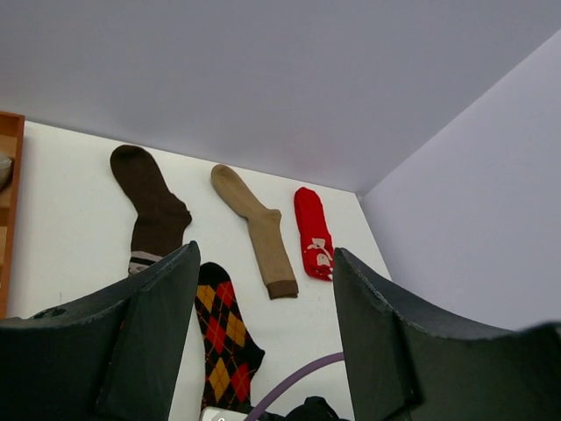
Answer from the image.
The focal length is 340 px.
Distance from the jaw tips to the argyle sock near column 232, row 355 along the approach axis?
a: 86 millimetres b: 178 millimetres c: 370 millimetres d: 41 millimetres
a
I need to center on the argyle sock near column 232, row 355. Shift left or right?
a: right b: left
b
